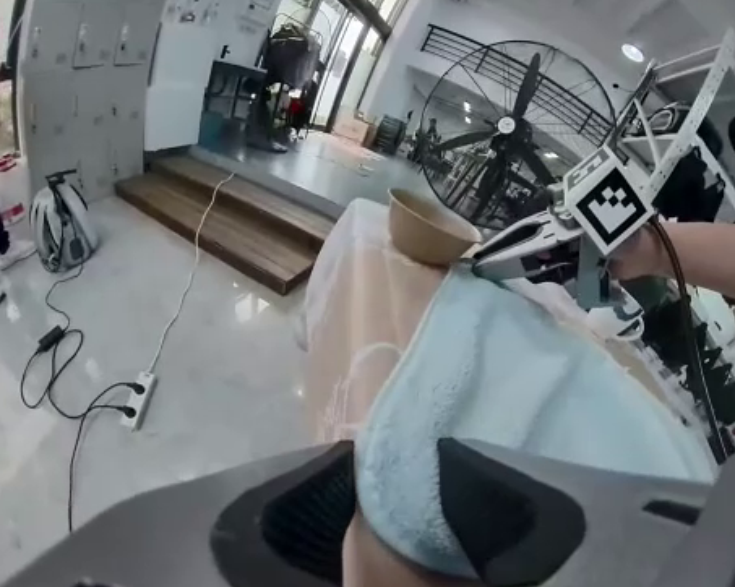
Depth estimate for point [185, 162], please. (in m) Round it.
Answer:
1.70 m.
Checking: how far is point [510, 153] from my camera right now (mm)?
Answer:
808 mm.
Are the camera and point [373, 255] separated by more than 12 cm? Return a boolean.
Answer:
True
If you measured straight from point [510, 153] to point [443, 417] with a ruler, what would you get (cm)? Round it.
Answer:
106 cm.
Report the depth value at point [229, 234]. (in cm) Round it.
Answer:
132 cm.
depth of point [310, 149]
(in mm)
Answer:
2853 mm.
